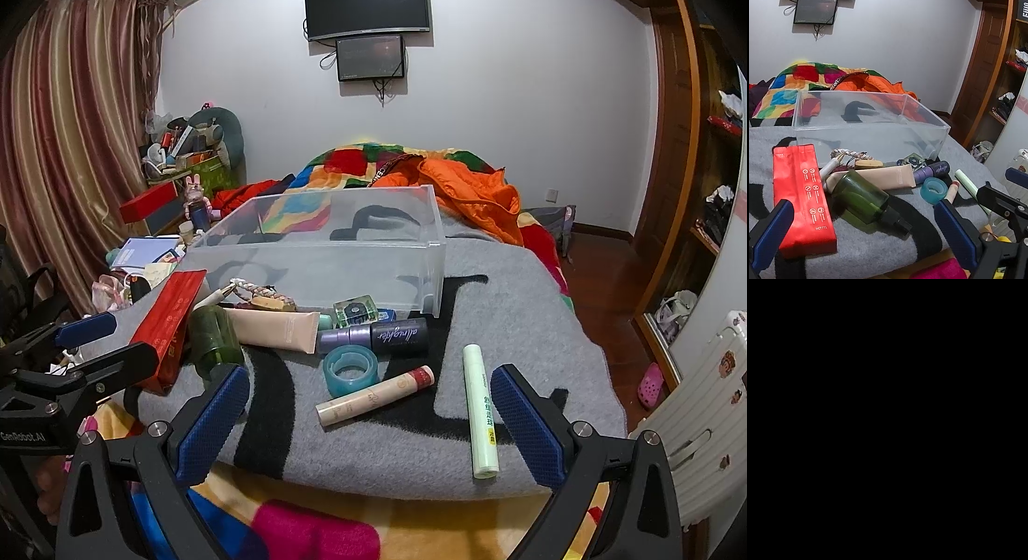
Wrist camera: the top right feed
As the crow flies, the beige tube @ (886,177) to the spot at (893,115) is twenty-three centimetres.
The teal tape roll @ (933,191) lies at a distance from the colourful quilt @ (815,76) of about eighty-seven centimetres.
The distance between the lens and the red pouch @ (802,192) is fifteen centimetres.
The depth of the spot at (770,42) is one hundred twenty centimetres.
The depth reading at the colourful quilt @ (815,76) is eighty-four centimetres.
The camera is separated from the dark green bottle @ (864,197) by sixteen centimetres.
